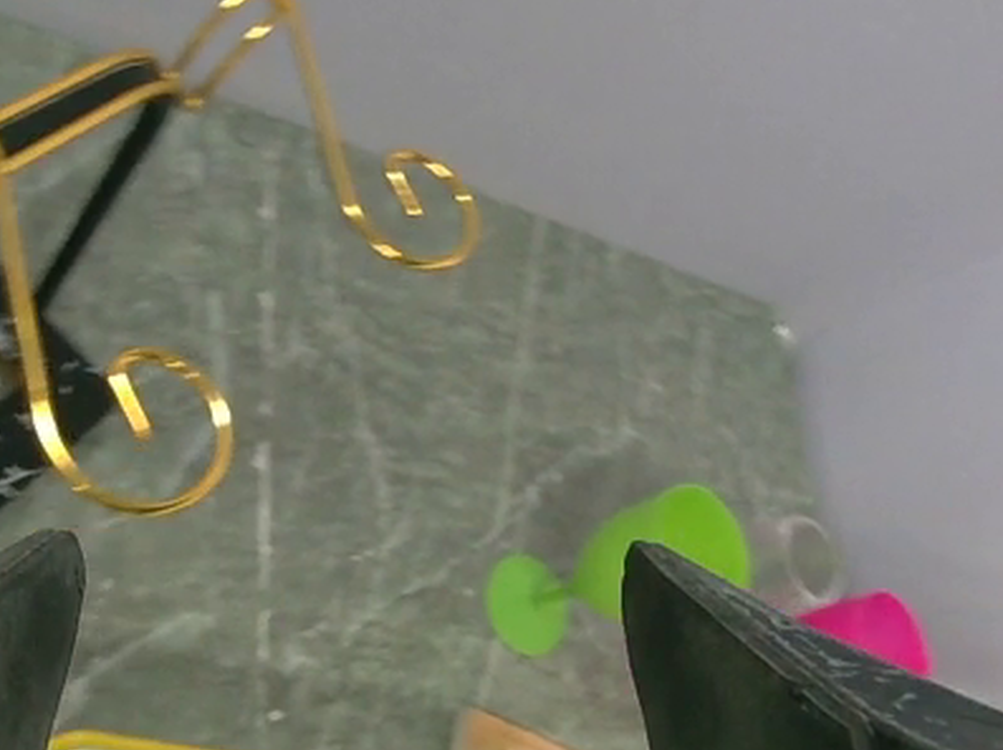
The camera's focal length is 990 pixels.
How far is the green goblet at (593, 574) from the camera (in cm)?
68.3
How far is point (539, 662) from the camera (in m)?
0.71
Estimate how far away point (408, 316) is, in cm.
76.2
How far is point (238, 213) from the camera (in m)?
0.71
